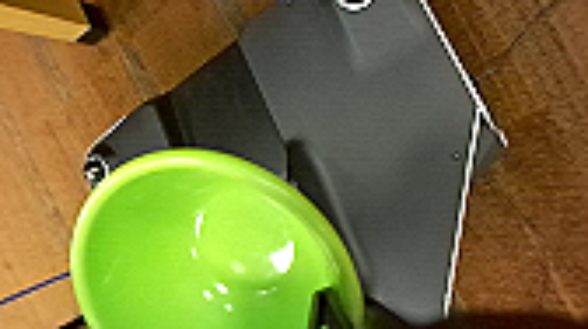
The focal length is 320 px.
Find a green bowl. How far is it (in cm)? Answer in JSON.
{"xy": [211, 239], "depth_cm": 15.7}
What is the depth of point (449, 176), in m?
0.362
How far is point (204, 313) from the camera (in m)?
0.153
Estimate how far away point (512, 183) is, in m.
0.625
